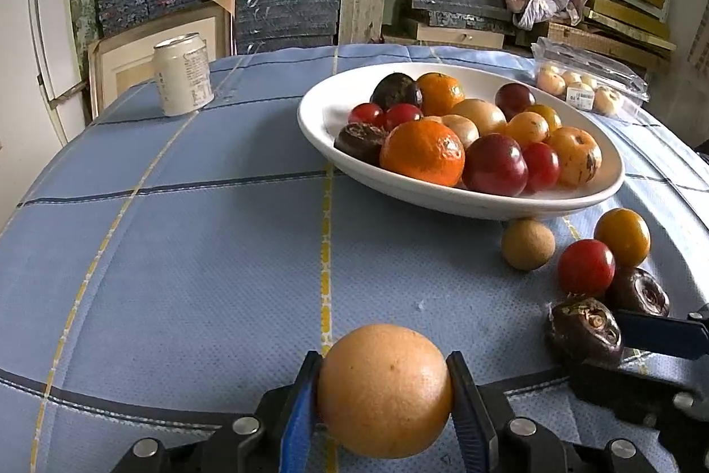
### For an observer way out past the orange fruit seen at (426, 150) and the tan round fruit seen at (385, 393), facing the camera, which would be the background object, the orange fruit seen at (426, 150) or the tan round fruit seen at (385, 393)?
the tan round fruit

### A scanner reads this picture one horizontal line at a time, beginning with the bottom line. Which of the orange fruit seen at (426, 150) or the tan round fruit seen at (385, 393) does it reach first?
the tan round fruit

